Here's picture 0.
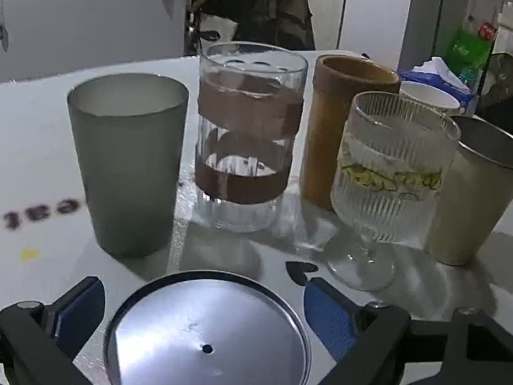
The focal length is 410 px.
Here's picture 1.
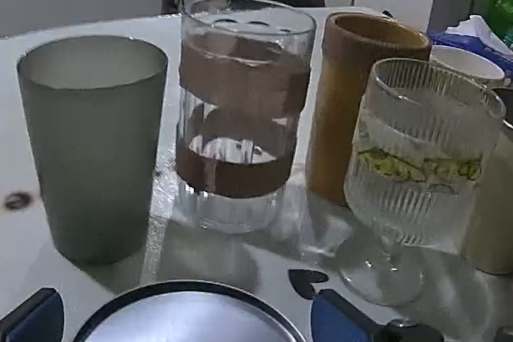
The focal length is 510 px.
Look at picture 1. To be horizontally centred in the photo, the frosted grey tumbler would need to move right.
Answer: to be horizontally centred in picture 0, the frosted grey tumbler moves right.
